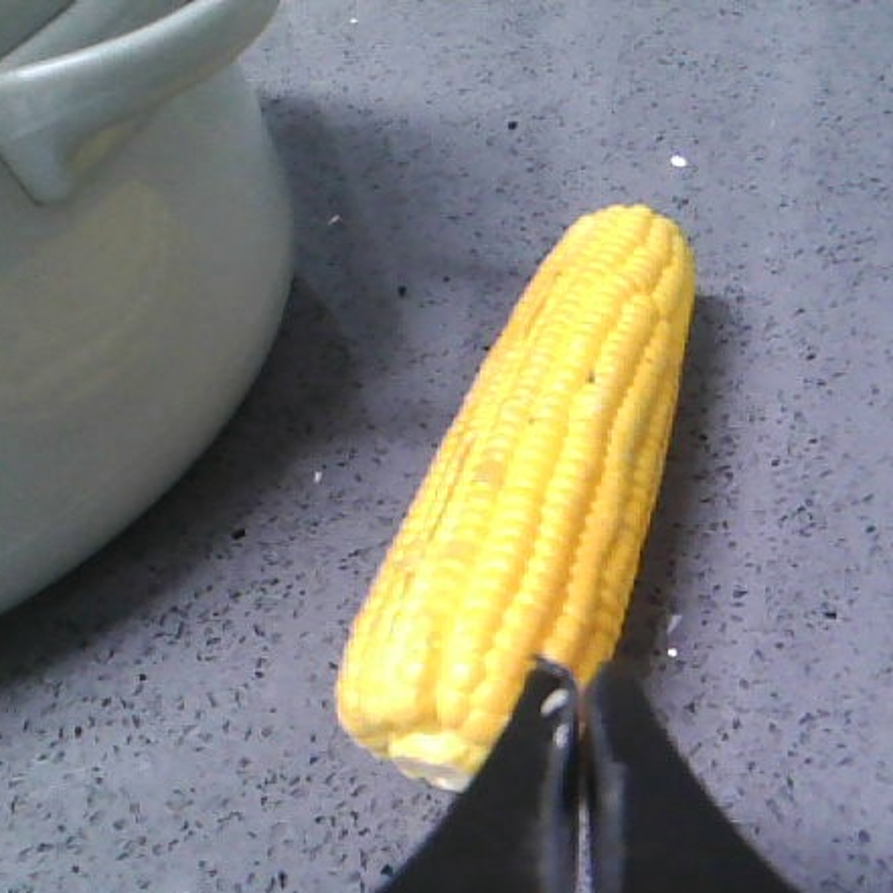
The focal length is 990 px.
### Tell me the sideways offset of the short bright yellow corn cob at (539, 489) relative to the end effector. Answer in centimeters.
left by 0.7

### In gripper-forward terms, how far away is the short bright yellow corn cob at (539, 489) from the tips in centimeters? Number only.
8.5

